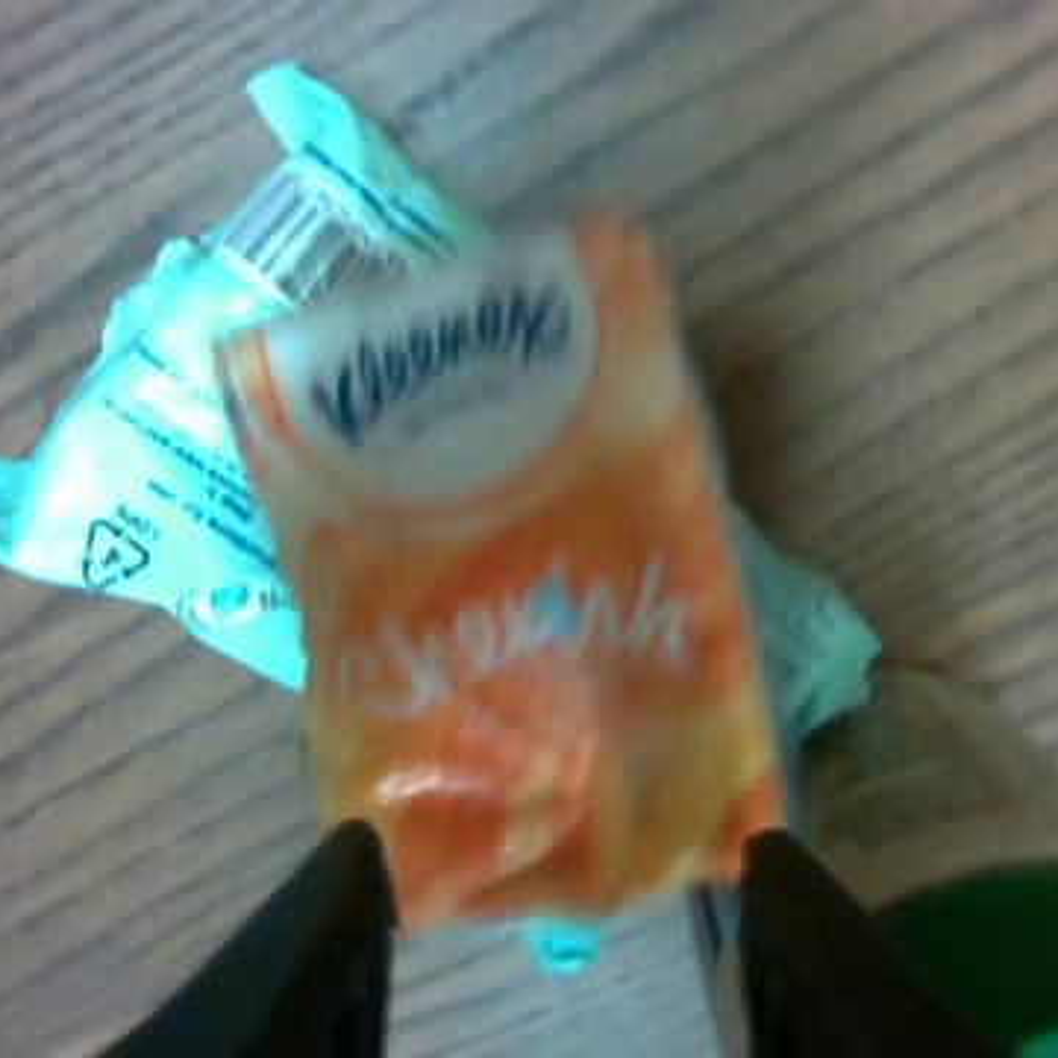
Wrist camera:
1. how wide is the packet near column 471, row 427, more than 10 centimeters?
no
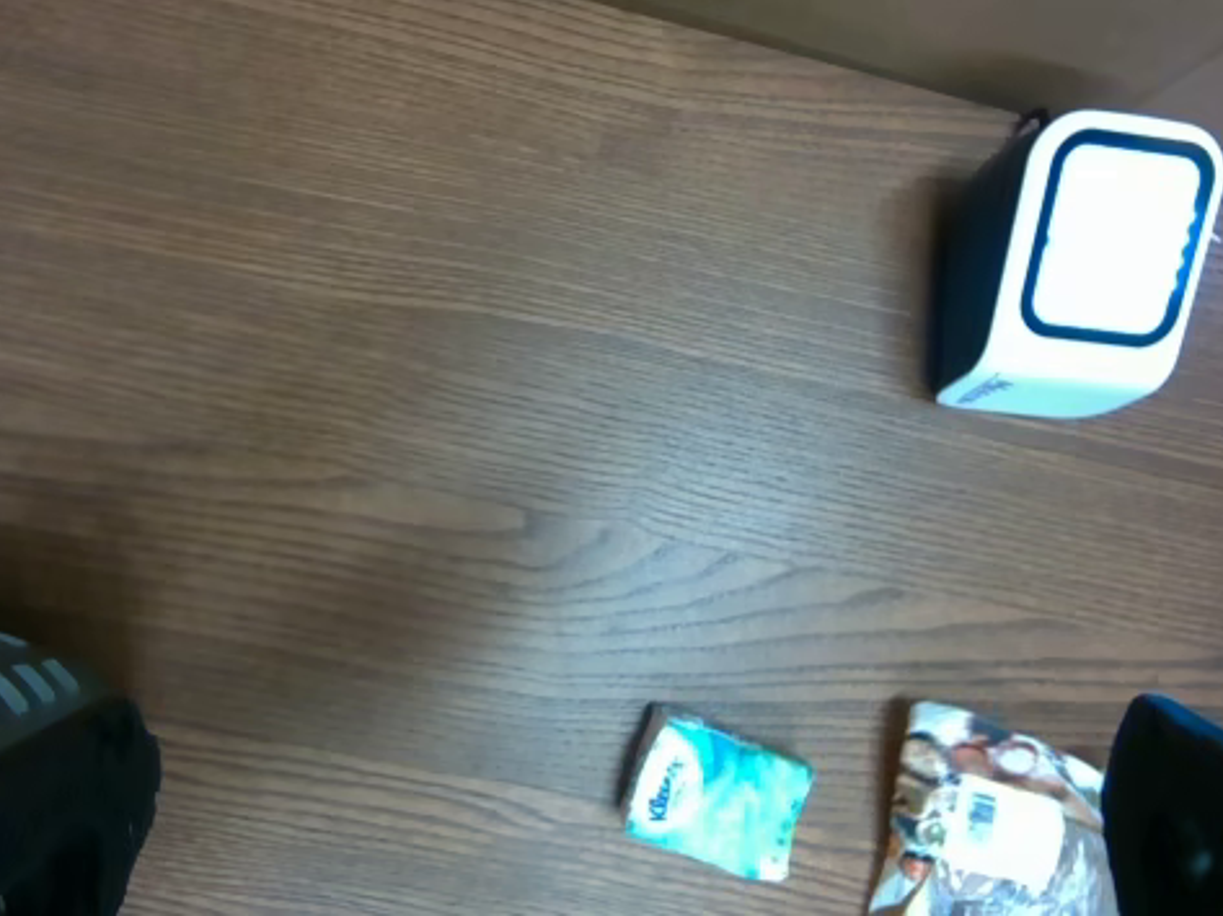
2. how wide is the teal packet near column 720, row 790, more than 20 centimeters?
no
